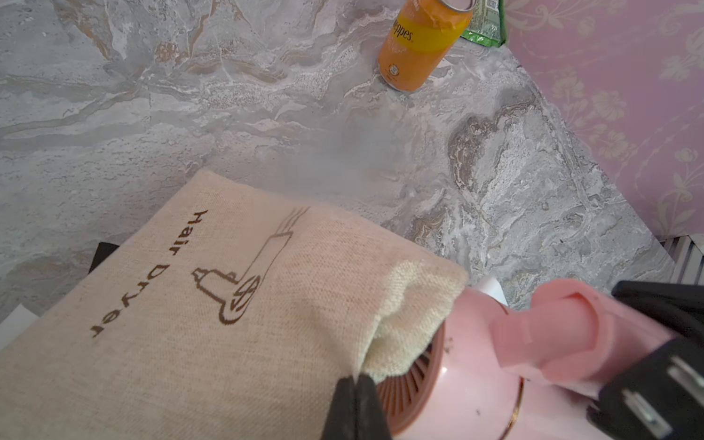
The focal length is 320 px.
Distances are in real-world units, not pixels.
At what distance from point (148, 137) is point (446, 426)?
308 millimetres

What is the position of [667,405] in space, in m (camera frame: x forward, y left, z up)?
(0.080, -0.080, -0.044)

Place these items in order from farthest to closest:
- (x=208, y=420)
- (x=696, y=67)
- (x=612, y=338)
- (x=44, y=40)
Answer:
(x=696, y=67), (x=44, y=40), (x=208, y=420), (x=612, y=338)

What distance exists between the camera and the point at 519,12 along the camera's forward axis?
511 mm

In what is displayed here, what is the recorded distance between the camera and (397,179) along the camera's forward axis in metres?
0.36

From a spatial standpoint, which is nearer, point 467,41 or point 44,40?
point 44,40

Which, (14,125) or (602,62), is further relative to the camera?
(602,62)

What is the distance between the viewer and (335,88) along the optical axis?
362 millimetres

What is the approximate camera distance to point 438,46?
0.32 m

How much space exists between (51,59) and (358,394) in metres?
0.37

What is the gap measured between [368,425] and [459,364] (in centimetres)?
4.9

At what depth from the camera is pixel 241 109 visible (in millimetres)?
319

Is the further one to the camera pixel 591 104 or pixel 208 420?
pixel 591 104

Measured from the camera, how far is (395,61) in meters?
0.35

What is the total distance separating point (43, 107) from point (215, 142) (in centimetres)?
13.3

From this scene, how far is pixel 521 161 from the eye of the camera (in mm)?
433

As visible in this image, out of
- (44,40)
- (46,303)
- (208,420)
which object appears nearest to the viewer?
(208,420)

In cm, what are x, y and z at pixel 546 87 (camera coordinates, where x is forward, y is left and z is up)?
(54.5, -34.1, 21.8)

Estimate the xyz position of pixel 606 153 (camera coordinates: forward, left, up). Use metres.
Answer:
(0.538, -0.440, 0.108)

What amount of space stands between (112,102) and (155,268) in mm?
181

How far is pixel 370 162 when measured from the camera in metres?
0.35

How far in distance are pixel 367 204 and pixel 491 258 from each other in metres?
0.17

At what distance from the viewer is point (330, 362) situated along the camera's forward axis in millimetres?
102
